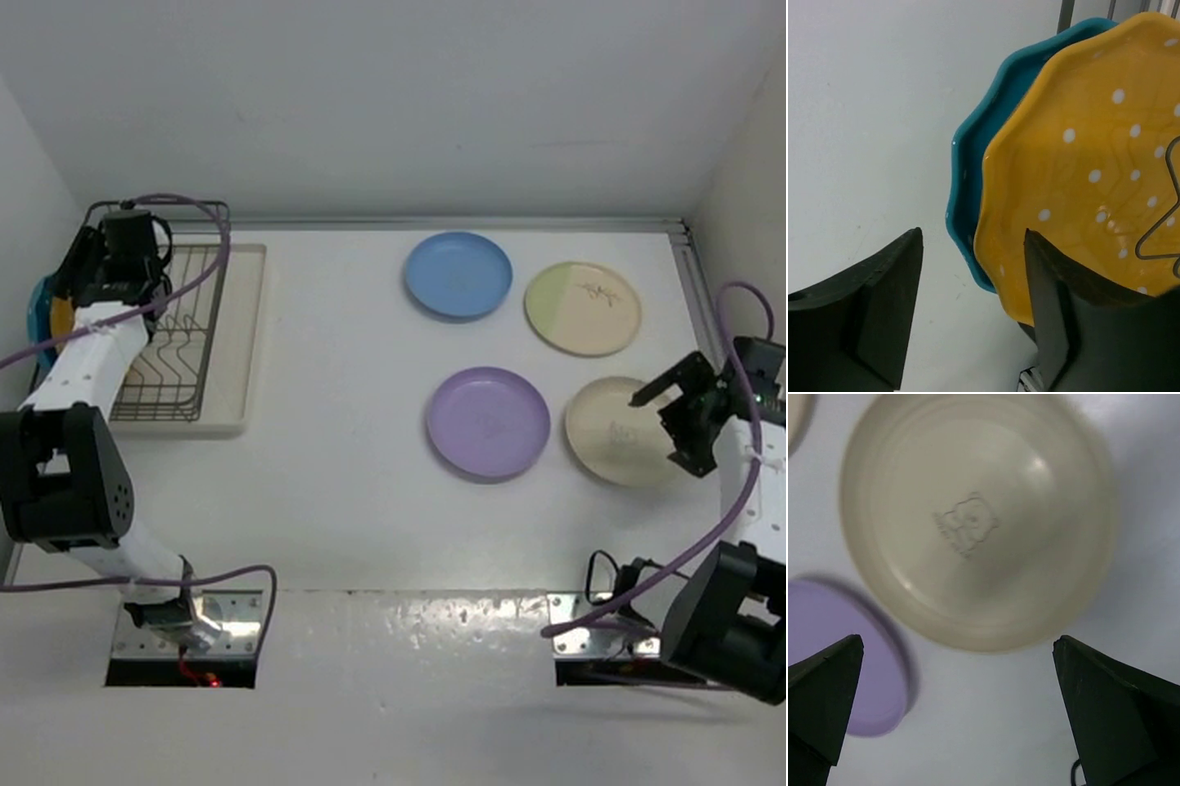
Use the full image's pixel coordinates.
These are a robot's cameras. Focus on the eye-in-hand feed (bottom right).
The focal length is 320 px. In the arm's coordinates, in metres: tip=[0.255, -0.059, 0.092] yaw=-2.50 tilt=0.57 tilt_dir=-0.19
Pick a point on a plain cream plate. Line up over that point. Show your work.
Plain cream plate: pixel (974, 517)
Spot straight below the gripper: (1014, 566)
Error right in the image ≈ -0.033 m
Error up in the image ≈ 0.033 m
Image right, in the arm's axes = (cos(yaw), sin(yaw)) = (cos(-2.50), sin(-2.50)) = (-0.801, -0.598)
Image up, in the arm's axes = (-sin(yaw), cos(yaw)) = (0.598, -0.801)
Move = error right × image right + error up × image up = -0.033 × (-0.801, -0.598) + 0.033 × (0.598, -0.801) = (0.046, -0.007) m
Goal = tip + move = (0.255, -0.059) + (0.046, -0.007) = (0.301, -0.066) m
Length of the move = √(0.046² + (-0.007)²) = 0.047 m
Lined up before the move (within 0.02 m)? 0.047 ≥ 0.02, so no
